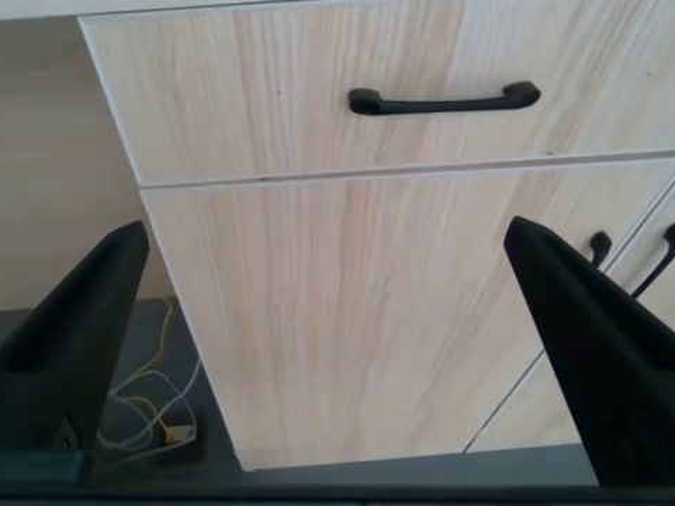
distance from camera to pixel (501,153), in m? 0.401
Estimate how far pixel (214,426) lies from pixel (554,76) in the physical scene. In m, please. 0.974
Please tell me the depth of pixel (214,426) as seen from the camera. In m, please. 1.038
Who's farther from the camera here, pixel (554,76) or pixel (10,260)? pixel (10,260)
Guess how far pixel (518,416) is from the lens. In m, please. 0.893
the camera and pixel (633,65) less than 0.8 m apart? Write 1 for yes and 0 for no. 1
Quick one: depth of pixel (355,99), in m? 0.318
